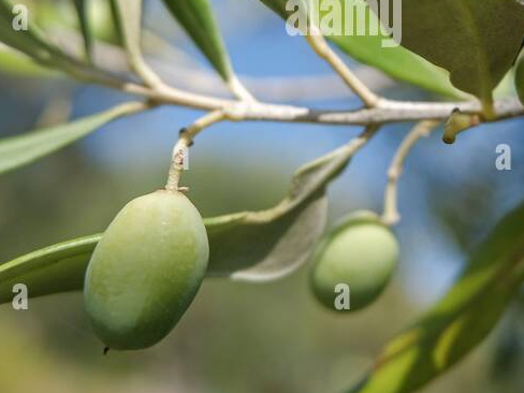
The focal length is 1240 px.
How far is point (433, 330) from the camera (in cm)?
18.6
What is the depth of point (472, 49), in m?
0.153
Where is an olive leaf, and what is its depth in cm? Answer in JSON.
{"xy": [228, 246], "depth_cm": 16.7}
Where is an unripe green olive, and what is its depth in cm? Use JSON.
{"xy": [146, 270], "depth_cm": 13.4}
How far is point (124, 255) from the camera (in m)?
0.134
